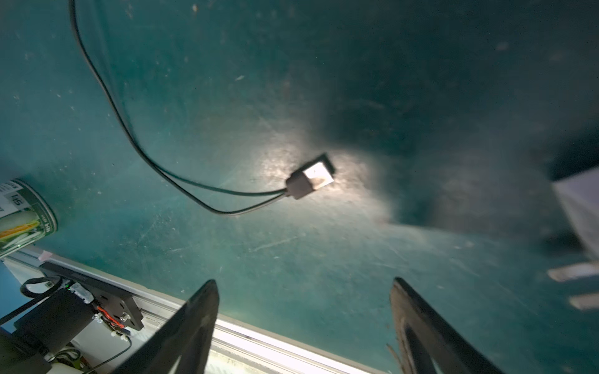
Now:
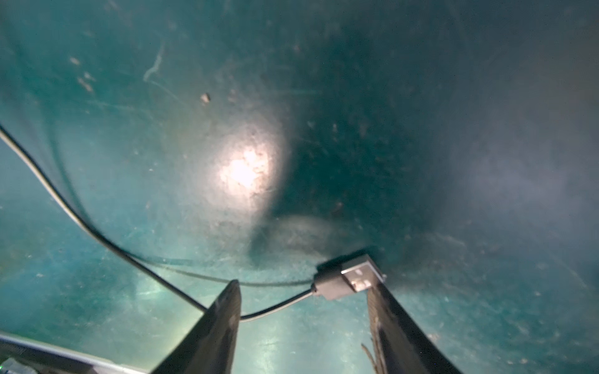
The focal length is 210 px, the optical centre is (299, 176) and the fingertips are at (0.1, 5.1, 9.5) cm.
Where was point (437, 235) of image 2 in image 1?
[361, 101]
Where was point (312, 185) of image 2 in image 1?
[266, 68]
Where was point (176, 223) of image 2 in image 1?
[184, 122]
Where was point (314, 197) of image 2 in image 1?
[269, 80]
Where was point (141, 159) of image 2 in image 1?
[160, 67]
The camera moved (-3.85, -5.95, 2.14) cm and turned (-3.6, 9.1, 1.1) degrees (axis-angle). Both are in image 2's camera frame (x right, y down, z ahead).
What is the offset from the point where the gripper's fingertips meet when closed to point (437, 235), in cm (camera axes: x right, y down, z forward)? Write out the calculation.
In image 1: (361, 101)
Lens distortion: small
Without the rotation = (361, 101) rotated by (3.6, -9.1, -1.1) degrees = (326, 88)
Shift in y = 88 - 235 = -147 px
Pixels from centre = 88 - 176 = -88 px
Depth = (focal length * move down - pixels from centre * move ahead) / shift = (210 * (-5.95) - (-88) * 2.14) / (-147) = (-1249.5 - (-188.32)) / (-147) = -1061.18 / (-147) = 7.2 cm
Right of the camera = (x - centre x) * depth / focal length = (437 - 299) * 7.2 / 210 = 4.7 cm
Down from the camera = (y - centre y) * depth / focal length = (235 - 176) * 7.2 / 210 = 2.0 cm
Offset = (right, down, depth) - fingertips = (4.7, 2.0, 7.2) - (0.1, 5.1, 9.5) = (4.6, -3.1, -2.3) cm
Between the fingers? no
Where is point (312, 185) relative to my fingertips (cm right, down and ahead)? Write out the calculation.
In image 1: (266, 68)
Lens distortion: small
Without the rotation = (266, 68) rotated by (3.6, -9.1, -1.1) degrees = (226, 47)
Shift in y = 47 - 185 = -138 px
Pixels from centre = 47 - 176 = -129 px
Depth = (focal length * move down - pixels from centre * move ahead) / shift = (210 * (-5.95) - (-129) * 2.14) / (-138) = (-1249.5 - (-276.06)) / (-138) = -973.44 / (-138) = 7.1 cm
Right of the camera = (x - centre x) * depth / focal length = (312 - 299) * 7.1 / 210 = 0.4 cm
Down from the camera = (y - centre y) * depth / focal length = (185 - 176) * 7.1 / 210 = 0.3 cm
Offset = (right, down, depth) - fingertips = (0.4, 0.3, 7.1) - (0.1, 5.1, 9.5) = (0.3, -4.8, -2.4) cm
Between the fingers? no
